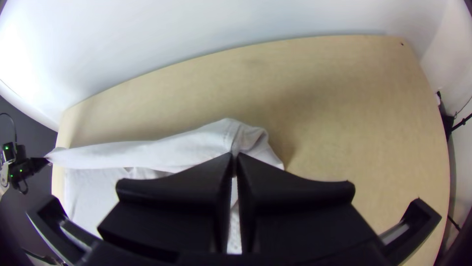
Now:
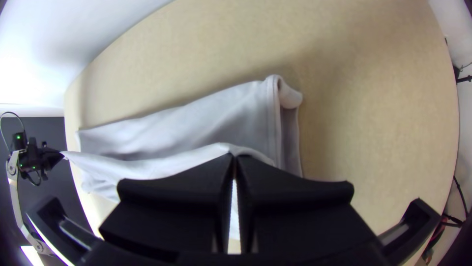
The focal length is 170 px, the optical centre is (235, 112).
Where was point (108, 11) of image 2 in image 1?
[122, 53]
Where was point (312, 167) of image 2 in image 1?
hidden
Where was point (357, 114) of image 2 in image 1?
hidden
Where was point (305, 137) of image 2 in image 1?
hidden
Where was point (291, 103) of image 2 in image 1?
hidden
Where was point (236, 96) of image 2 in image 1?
hidden
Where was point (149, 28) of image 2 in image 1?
[154, 83]
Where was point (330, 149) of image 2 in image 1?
hidden
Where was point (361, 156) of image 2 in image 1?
hidden
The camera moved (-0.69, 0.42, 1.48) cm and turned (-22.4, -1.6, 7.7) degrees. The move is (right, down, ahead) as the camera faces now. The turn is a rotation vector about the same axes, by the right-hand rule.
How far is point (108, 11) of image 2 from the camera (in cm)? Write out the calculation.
In image 1: (122, 53)
Lens distortion: too large to triangulate
Depth ≈ 21.7 cm
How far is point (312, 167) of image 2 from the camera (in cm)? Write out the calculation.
In image 1: hidden, so can't triangulate
Depth ≈ 15.9 cm
